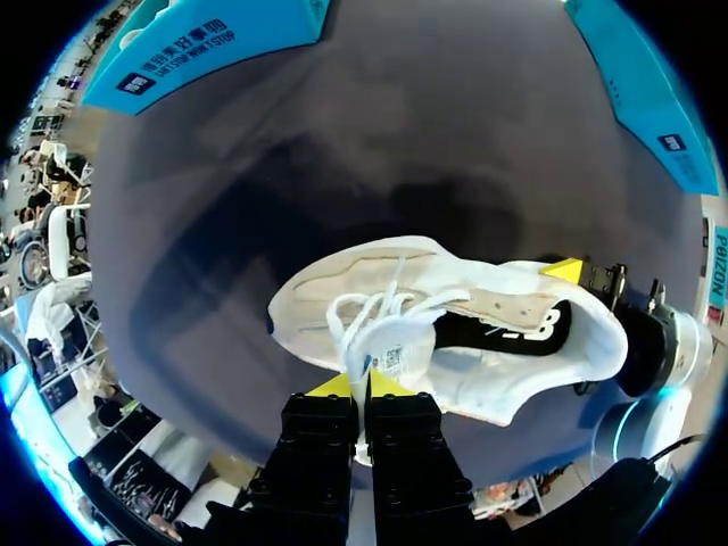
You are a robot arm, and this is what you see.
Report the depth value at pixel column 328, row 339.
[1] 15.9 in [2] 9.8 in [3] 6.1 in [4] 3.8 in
[3]
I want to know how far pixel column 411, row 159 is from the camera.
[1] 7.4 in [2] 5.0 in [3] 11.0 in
[1]
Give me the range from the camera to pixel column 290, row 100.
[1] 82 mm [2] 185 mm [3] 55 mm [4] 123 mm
[2]
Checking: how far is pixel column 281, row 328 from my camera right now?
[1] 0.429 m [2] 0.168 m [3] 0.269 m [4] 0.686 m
[2]
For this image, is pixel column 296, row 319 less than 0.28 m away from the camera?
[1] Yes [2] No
[1]
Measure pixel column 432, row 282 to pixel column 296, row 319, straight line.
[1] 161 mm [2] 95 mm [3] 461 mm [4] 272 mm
[2]
